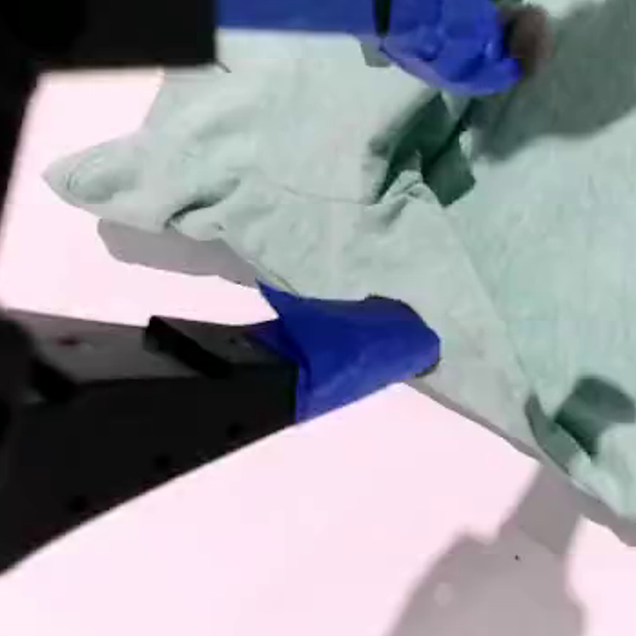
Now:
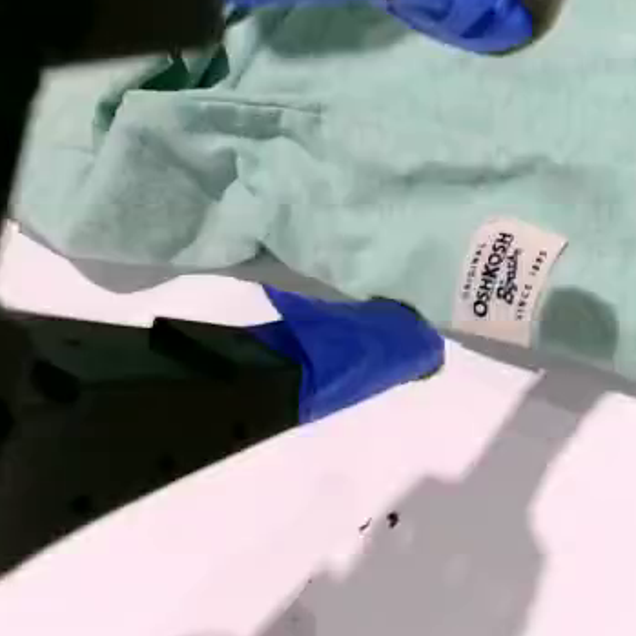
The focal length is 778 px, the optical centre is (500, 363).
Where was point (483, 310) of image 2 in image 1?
moved
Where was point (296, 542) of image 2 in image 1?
out of view
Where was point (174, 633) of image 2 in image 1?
out of view
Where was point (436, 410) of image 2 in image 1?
out of view
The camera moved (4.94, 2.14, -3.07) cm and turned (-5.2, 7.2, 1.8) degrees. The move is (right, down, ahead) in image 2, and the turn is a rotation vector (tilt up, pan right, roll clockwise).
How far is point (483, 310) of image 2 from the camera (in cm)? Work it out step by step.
Same point in image 1: it moved, so can't triangulate
Depth ≈ 16.1 cm
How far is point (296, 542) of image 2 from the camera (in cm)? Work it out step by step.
Same point in image 1: out of view, so can't triangulate
Depth ≈ 17.6 cm
